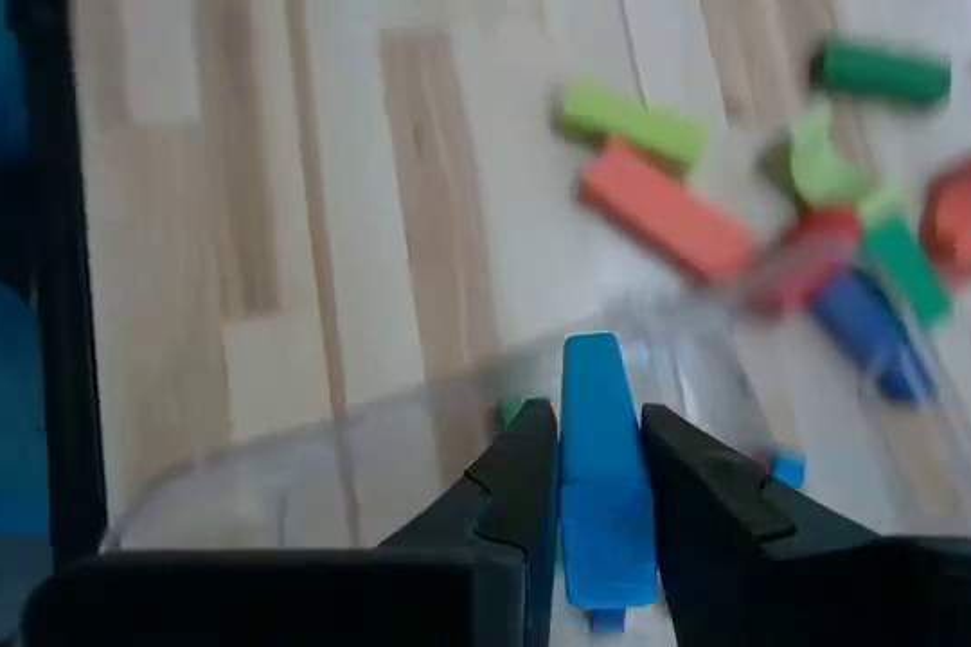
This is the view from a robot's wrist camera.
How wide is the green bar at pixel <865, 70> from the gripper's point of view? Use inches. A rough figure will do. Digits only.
1
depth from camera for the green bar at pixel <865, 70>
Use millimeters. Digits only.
312
